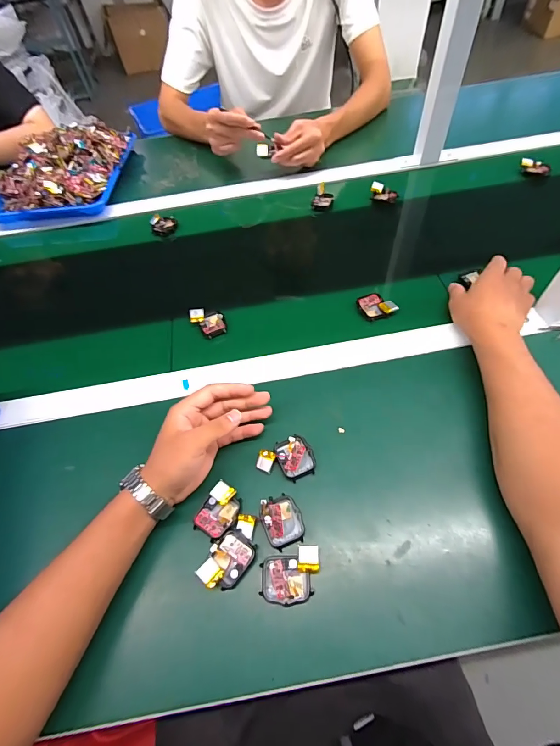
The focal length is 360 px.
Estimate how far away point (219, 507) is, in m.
0.357
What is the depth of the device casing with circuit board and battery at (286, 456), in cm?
39.5
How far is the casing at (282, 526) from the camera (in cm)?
35.6
